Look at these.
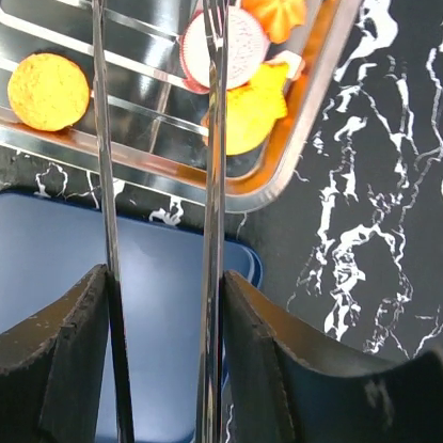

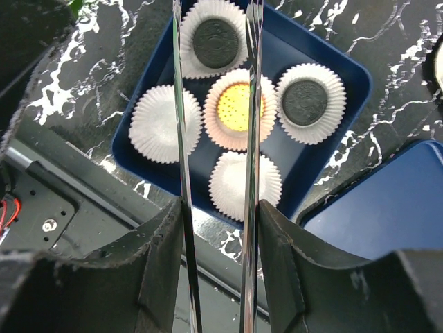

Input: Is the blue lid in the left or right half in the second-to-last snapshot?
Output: left
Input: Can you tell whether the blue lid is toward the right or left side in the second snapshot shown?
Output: right
